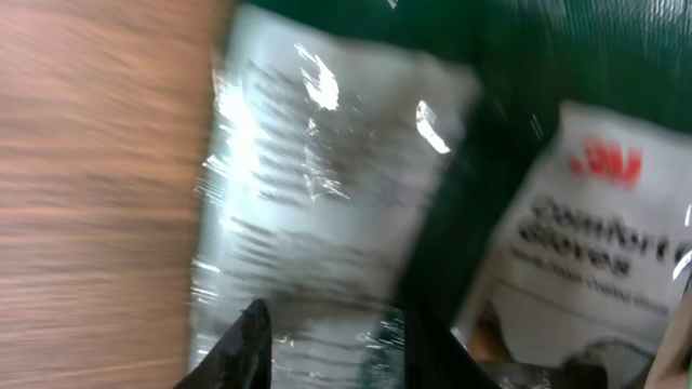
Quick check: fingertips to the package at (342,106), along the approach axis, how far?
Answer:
around 19 millimeters
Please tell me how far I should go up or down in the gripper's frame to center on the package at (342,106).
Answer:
up by 53 millimeters
